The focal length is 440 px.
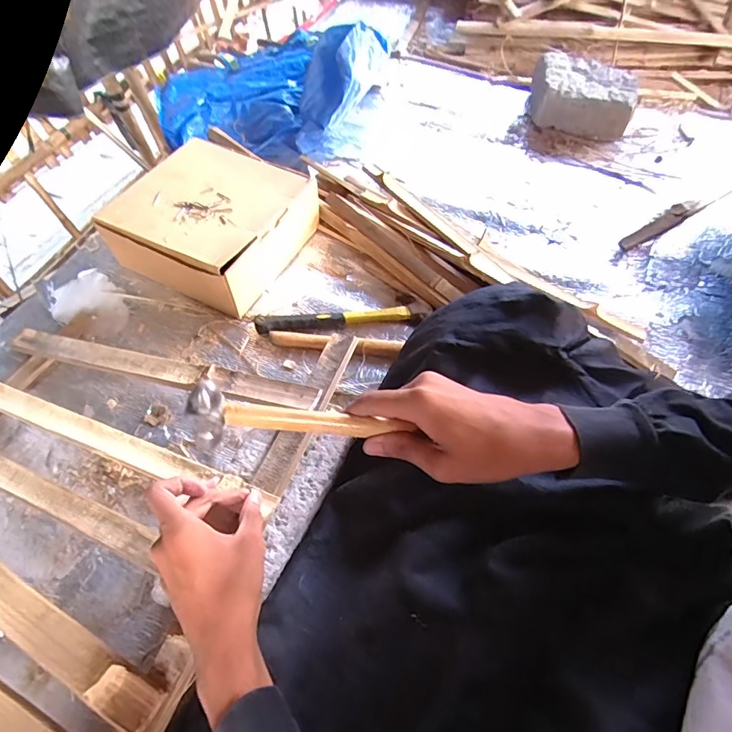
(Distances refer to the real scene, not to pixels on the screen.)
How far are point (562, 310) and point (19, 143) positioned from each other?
1.420 meters

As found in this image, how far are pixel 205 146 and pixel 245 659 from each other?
30.67 inches

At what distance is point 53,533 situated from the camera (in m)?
0.529

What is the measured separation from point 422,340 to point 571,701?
0.340m

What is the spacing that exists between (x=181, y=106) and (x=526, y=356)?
0.937 meters

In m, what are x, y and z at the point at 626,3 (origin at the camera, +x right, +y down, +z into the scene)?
(0.621, -0.866, 1.049)

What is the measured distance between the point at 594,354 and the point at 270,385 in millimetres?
364

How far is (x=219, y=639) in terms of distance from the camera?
1.083 feet

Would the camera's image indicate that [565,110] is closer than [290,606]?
No

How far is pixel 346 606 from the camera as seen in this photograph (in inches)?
15.94

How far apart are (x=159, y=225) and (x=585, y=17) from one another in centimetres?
115.0

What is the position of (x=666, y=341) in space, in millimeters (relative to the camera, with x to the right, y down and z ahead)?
(459, -37, 670)

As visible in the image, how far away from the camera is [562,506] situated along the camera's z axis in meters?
0.382

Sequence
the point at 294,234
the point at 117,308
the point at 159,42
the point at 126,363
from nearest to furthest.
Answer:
the point at 126,363 → the point at 117,308 → the point at 294,234 → the point at 159,42

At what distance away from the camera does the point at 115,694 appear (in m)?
0.362

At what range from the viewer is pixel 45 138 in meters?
1.219

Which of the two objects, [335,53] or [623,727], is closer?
[623,727]

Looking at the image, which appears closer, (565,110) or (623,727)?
(623,727)

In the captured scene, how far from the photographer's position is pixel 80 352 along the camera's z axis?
634mm

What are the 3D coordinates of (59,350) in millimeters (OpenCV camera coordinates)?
(-448, -22, 641)

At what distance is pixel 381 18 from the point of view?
4.312ft

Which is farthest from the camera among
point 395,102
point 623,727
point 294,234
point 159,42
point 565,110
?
point 159,42

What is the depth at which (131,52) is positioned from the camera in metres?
1.181
